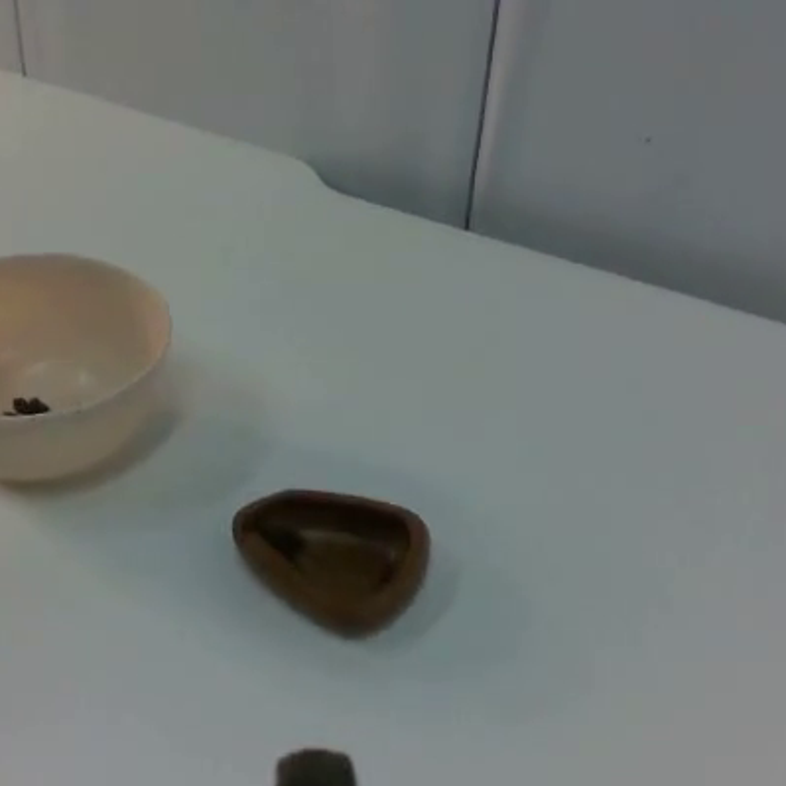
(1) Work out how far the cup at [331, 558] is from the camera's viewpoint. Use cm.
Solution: The camera is 56.9 cm from the cup at [331, 558].
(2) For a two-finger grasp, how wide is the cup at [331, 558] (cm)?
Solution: Looks like 9.0 cm.
